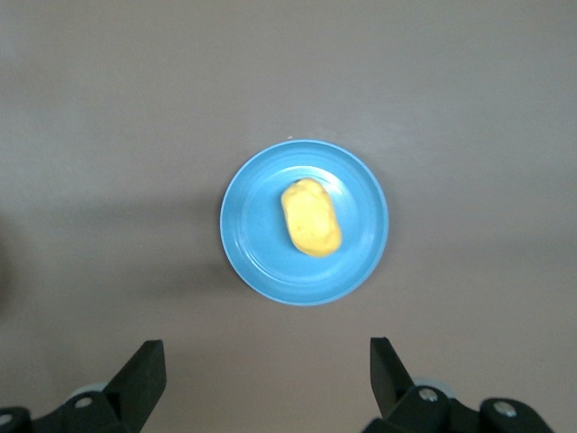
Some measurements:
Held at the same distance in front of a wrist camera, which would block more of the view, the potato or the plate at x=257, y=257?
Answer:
the plate
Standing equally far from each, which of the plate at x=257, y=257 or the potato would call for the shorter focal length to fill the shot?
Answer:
the plate
